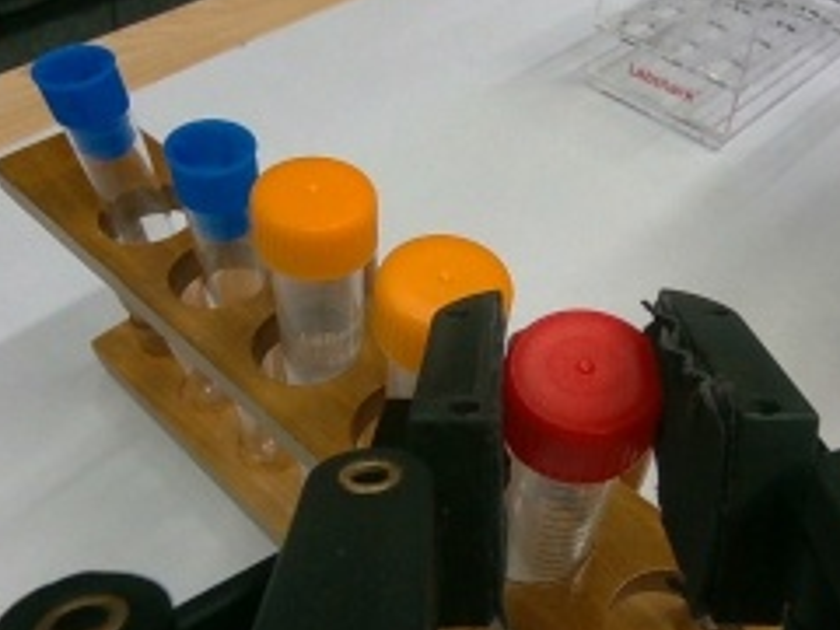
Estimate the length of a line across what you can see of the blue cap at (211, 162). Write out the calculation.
Physical size: about 2.2 cm
Edge pixels: (211, 120), (211, 236)
Apparent size = 236 - 120 = 116 px
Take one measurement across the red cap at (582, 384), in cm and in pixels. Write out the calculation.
Physical size: about 2.0 cm
Edge pixels: (582, 313), (582, 481)
Apparent size = 481 - 313 = 168 px
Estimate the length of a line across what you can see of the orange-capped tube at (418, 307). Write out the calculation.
Physical size: about 2.2 cm
Edge pixels: (379, 342), (488, 248)
Apparent size = sqrt((488 - 379)^2 + (342 - 248)^2) = 144 px
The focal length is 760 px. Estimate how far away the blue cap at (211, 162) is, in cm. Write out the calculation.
Distance = focal length * physical size / apparent size = 760 * 2.2 / 116 = 14.4 cm
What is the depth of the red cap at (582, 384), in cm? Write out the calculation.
Distance = focal length * physical size / apparent size = 760 * 2.0 / 168 = 9.0 cm
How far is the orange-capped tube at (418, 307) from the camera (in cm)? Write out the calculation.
Distance = focal length * physical size / apparent size = 760 * 2.2 / 144 = 11.6 cm
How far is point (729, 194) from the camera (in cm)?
33.2
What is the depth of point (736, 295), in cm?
29.2
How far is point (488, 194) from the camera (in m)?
0.33
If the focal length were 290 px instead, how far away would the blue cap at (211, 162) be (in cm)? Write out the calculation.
Distance = focal length * physical size / apparent size = 290 * 2.2 / 116 = 5.5 cm
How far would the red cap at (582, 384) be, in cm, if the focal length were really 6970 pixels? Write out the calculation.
Distance = focal length * physical size / apparent size = 6970 * 2.0 / 168 = 83.0 cm
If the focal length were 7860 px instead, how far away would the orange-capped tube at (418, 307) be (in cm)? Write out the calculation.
Distance = focal length * physical size / apparent size = 7860 * 2.2 / 144 = 120.1 cm
